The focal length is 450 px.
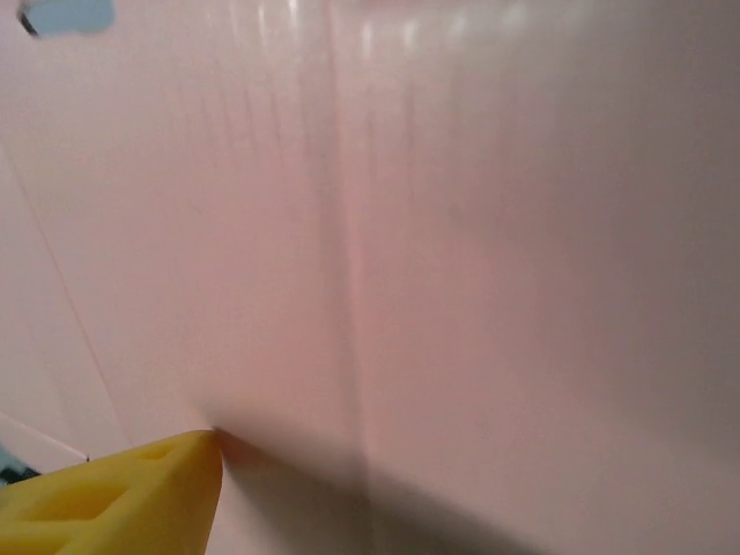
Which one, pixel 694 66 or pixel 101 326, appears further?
pixel 101 326

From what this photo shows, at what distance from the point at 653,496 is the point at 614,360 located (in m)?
0.019

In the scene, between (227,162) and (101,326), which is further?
(101,326)

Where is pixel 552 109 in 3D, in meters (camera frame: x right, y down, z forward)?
(0.018, -0.017, 0.044)

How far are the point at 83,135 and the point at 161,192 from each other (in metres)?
0.020

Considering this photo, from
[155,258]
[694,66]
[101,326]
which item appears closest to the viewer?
[694,66]

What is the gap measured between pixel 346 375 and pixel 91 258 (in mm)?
63

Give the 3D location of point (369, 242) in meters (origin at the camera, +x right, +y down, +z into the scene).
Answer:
(0.000, -0.005, 0.059)

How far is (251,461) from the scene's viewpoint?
93 mm

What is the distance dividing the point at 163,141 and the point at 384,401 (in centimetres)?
5.3

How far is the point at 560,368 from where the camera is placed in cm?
5.3

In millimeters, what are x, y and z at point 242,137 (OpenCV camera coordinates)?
(-18, -19, 63)

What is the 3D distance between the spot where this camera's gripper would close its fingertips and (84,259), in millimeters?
74

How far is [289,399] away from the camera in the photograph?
0.079m

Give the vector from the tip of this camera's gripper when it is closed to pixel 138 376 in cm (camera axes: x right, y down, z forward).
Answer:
(-5.5, -1.3, 1.0)

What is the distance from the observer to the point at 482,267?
5.3 cm

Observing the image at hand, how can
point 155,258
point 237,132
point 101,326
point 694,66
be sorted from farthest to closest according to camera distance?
point 101,326, point 155,258, point 237,132, point 694,66

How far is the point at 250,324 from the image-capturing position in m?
0.077

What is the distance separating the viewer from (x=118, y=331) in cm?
10.0

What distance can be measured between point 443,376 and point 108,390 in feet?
0.310

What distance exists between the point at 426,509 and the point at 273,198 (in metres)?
0.055

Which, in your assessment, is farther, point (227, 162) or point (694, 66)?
point (227, 162)

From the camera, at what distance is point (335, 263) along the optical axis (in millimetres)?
63

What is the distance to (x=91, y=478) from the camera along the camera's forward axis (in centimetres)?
7.0

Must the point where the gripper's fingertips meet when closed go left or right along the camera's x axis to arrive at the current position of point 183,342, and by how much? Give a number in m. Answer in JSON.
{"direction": "left", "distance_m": 0.038}

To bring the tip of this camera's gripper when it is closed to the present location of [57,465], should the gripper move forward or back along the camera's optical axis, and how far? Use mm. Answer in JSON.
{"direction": "forward", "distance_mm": 64}

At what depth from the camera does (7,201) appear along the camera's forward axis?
4.04 inches
